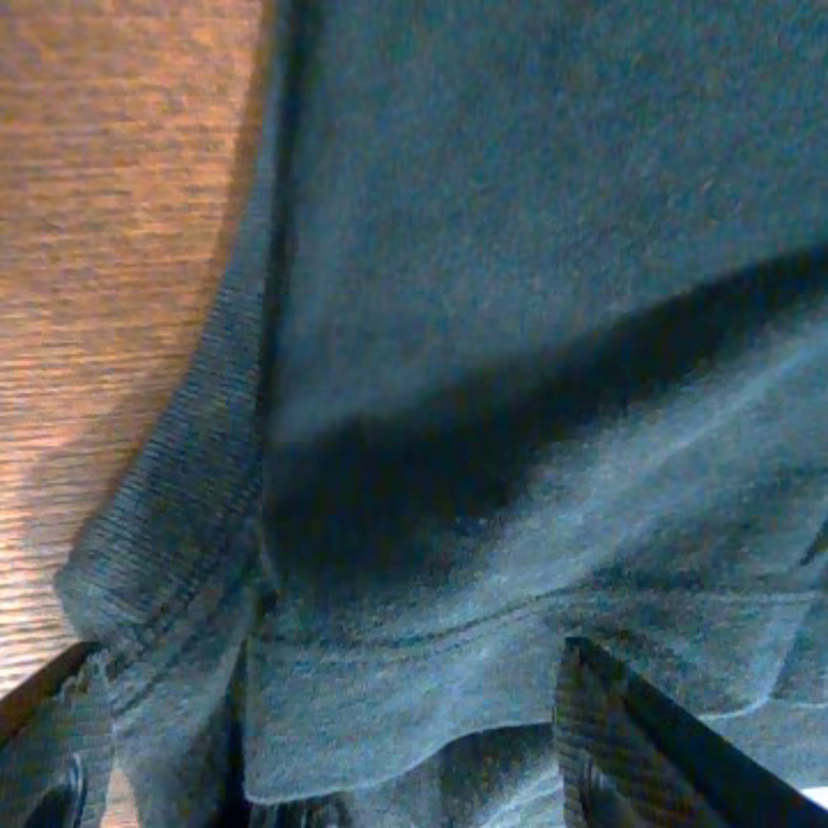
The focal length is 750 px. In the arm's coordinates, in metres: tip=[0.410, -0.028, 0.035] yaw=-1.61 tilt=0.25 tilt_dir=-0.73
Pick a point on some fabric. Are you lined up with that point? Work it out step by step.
Fabric: at (624, 394)
Going straight down, the gripper lands at: (300, 545)
Gap right in the picture ~ 0.060 m
Gap up in the picture ~ 0.025 m
Picture right, in the arm's axes = (cos(yaw), sin(yaw)) = (cos(-1.61), sin(-1.61)) = (-0.039, -0.999)
Picture up, in the arm's axes = (-sin(yaw), cos(yaw)) = (0.999, -0.039)
Move = gap right * picture right + gap up * picture up = 0.060 * (-0.039, -0.999) + 0.025 * (0.999, -0.039) = (0.023, -0.061) m
New position = tip + move = (0.410, -0.028) + (0.023, -0.061) = (0.433, -0.089) m
Length of the move = sqrt(0.023**2 + (-0.061)**2) = 0.065 m
Lined up (within 0.02 m)? 0.065 >= 0.02, so no
